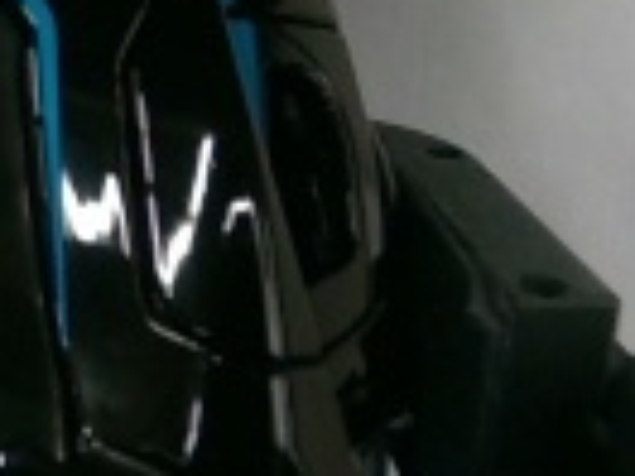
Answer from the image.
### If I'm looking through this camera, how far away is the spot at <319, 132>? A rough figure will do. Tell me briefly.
Estimated at 3 inches.

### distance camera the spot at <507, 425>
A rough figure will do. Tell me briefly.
It's 3 inches away.

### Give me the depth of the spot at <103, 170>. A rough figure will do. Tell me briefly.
The spot at <103, 170> sits about 3 inches away.

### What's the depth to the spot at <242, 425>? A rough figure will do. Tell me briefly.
3 inches.

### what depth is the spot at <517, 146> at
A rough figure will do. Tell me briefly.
Around 5 inches.

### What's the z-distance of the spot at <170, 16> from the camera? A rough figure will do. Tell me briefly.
It's 3 inches away.

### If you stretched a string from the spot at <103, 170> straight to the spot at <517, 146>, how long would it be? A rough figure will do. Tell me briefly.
That's roughly 3 inches.

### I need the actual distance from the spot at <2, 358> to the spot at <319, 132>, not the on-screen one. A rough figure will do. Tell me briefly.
That's roughly 1 inch.

